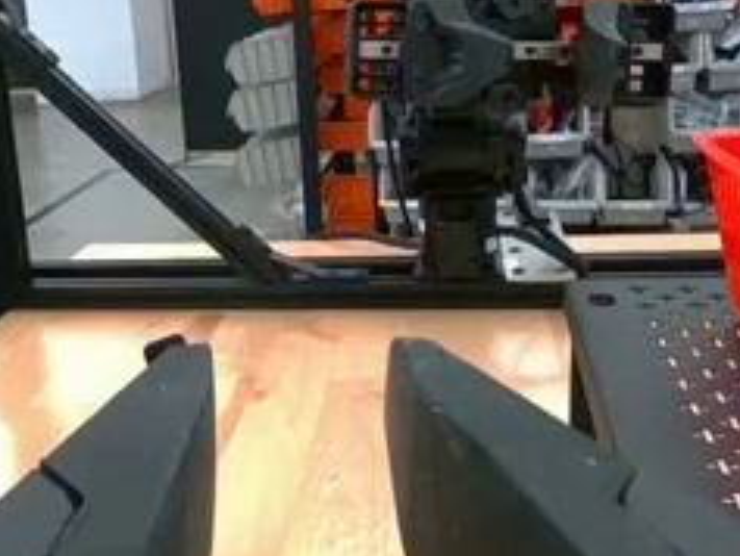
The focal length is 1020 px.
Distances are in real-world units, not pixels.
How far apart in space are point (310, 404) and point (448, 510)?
529mm

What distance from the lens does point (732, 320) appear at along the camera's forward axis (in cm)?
34.8

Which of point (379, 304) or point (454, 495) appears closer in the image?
point (454, 495)

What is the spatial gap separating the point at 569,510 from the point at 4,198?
2.501 ft

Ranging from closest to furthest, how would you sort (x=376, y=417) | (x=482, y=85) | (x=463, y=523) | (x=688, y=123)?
(x=463, y=523), (x=482, y=85), (x=376, y=417), (x=688, y=123)

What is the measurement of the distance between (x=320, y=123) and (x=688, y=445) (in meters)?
2.615

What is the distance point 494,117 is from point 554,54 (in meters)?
0.110

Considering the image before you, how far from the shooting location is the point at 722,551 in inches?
2.67

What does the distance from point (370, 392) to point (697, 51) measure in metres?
1.791

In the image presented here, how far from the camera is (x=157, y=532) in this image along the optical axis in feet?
0.216

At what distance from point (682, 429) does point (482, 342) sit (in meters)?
0.416

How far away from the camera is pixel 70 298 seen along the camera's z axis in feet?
2.581

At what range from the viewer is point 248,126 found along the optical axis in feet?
9.470

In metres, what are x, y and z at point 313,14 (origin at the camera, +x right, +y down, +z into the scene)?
(-0.157, -0.715, 2.713)

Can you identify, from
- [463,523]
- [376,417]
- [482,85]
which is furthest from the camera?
[376,417]

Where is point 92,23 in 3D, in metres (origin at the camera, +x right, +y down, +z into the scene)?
(-1.446, -1.324, 5.043)

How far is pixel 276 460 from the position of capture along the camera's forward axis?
551mm

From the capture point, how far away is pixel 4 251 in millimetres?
776

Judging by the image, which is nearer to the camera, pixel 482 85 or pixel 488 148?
pixel 482 85

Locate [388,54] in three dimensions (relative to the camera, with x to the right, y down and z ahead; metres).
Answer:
(0.009, -0.128, 0.580)

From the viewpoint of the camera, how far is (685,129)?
2.259 metres

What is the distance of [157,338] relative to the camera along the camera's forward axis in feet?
2.358
